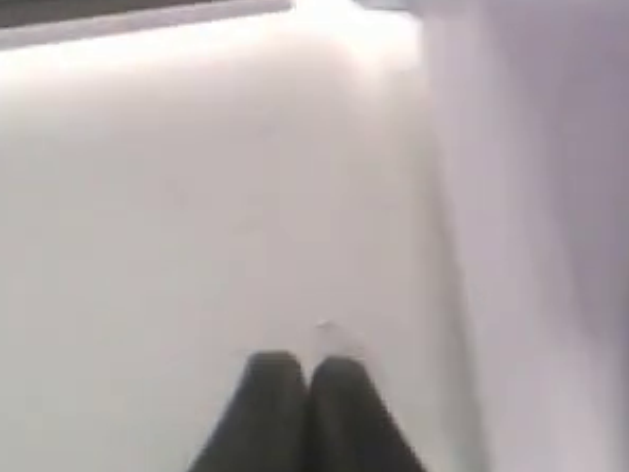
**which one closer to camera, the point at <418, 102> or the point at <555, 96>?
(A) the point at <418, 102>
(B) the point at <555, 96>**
(B) the point at <555, 96>

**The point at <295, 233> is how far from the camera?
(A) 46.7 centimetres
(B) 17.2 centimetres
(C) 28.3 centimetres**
(C) 28.3 centimetres

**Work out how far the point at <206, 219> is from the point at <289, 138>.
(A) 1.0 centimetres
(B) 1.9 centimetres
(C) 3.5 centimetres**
(C) 3.5 centimetres

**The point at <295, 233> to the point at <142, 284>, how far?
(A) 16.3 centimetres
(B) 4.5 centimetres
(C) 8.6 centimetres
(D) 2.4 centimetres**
(B) 4.5 centimetres

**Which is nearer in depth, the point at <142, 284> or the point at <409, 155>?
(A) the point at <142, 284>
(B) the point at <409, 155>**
(A) the point at <142, 284>

